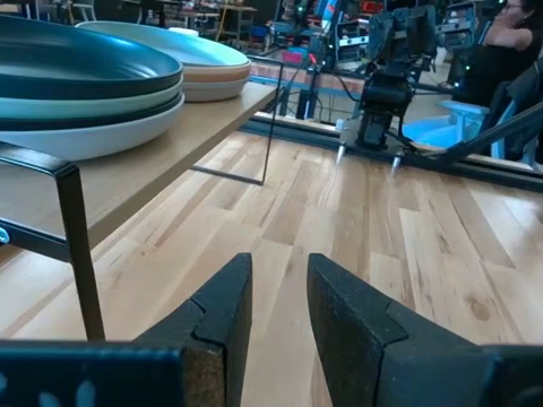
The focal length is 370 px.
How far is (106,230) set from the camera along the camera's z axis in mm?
168

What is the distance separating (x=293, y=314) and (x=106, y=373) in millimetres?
307

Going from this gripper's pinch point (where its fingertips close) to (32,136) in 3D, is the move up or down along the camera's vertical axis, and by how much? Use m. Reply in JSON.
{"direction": "up", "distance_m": 0.051}

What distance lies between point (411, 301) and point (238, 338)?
345 millimetres

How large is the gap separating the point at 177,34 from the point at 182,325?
491 millimetres

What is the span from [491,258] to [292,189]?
0.903 feet

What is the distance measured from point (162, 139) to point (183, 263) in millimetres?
154

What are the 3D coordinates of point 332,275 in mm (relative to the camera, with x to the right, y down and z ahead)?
(14, 17, 89)

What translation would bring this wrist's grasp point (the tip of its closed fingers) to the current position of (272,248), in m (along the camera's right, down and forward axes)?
(-0.004, 0.030, 0.305)

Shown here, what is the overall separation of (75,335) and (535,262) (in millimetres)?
519

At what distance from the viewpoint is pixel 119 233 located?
15.50 inches

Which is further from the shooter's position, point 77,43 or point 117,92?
point 77,43

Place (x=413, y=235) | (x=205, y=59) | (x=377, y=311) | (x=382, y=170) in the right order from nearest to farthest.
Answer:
(x=377, y=311) → (x=205, y=59) → (x=413, y=235) → (x=382, y=170)

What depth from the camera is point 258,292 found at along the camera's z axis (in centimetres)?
34.6

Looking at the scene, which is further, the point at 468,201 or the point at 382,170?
the point at 382,170

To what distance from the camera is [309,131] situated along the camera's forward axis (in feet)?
2.591

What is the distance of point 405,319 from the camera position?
0.068m

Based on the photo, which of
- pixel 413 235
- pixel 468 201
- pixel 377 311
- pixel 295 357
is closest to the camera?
pixel 377 311

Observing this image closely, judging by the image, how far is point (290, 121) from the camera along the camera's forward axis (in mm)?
834

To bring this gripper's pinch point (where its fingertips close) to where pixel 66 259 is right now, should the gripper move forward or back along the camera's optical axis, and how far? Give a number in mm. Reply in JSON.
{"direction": "forward", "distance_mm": 35}

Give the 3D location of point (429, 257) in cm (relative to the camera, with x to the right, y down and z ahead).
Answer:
(18.8, 6.4, 44.7)

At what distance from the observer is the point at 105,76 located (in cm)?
28.9

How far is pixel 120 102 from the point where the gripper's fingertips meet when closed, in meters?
0.137

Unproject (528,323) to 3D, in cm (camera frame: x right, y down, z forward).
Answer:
(24.9, 11.7, 36.5)

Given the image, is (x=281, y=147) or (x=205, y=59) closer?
(x=205, y=59)

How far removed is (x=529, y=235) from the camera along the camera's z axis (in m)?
0.535

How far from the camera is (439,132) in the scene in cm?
187.5
